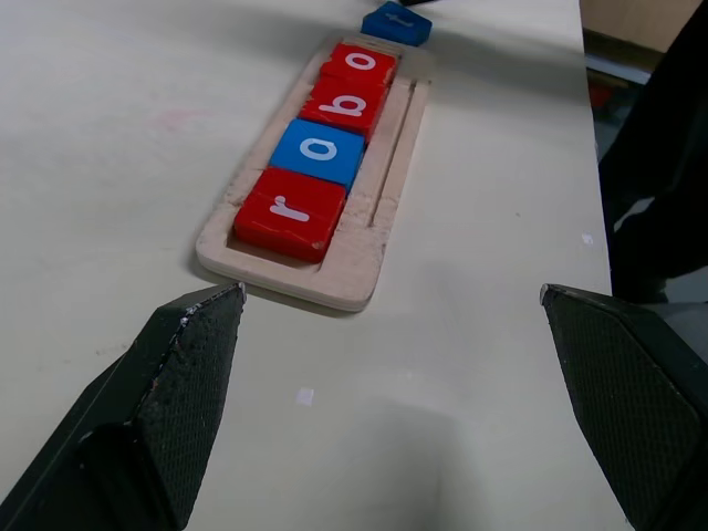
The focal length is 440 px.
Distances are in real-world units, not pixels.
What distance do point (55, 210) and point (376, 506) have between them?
0.464ft

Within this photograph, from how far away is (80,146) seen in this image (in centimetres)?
16.8

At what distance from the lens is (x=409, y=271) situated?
15.6cm

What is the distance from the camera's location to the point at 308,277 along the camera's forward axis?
143mm

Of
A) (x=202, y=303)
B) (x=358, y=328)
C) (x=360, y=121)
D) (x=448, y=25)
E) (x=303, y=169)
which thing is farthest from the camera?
(x=448, y=25)

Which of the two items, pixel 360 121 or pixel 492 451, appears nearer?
pixel 492 451

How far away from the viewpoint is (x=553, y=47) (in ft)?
0.95

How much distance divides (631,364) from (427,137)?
156 mm

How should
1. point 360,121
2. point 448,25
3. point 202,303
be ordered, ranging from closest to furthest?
point 202,303, point 360,121, point 448,25

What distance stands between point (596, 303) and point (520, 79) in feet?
0.71

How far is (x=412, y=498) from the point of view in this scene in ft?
0.37

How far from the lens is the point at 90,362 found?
0.12 meters

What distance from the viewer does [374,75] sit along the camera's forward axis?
0.21m

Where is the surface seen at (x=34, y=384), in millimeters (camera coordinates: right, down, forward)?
(-85, 31, 115)

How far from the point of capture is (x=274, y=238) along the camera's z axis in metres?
0.14

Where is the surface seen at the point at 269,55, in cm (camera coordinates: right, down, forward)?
(-4.4, -11.1, 22.5)

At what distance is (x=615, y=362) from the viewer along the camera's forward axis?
0.242 feet

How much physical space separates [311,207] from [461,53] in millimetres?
172

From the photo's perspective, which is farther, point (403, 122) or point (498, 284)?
point (403, 122)

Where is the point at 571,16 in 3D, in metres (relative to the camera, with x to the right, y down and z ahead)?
(0.166, -0.192, 0.326)

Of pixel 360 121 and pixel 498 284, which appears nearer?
pixel 498 284

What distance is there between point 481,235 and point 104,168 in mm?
148

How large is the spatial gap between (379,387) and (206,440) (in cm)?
6.1
